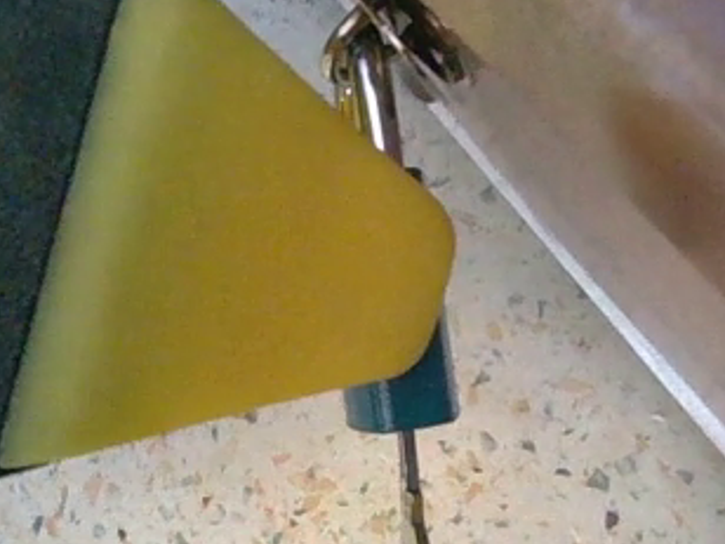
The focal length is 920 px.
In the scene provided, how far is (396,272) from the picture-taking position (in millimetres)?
83

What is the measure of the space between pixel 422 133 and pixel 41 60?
0.363 ft

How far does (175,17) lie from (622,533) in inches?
3.88

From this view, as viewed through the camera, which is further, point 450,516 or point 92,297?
point 450,516

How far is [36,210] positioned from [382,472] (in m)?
0.10

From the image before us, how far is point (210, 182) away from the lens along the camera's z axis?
0.06 metres

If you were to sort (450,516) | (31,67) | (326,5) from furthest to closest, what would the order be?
(326,5) → (450,516) → (31,67)

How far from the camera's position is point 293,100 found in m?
0.07

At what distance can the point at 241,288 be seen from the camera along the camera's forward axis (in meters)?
0.07

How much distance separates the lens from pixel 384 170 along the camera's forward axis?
0.08 meters

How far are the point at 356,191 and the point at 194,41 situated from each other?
2.1 cm

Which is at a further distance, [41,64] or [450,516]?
[450,516]

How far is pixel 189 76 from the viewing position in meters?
0.06

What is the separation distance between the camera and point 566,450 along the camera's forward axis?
0.440ft

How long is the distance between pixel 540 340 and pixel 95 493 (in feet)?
0.26

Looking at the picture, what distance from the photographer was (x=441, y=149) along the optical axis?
16.0 centimetres

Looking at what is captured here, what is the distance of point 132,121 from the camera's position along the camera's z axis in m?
0.06

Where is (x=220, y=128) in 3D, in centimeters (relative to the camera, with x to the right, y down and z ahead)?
(-1.0, -1.0, 6.3)

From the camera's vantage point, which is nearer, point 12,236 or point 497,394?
point 12,236

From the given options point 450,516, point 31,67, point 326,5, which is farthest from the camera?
point 326,5

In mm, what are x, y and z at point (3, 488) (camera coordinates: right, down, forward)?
(-64, 39, 168)

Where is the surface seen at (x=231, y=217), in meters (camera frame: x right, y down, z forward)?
(-0.009, -0.004, 0.066)

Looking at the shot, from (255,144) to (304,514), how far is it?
0.09 meters
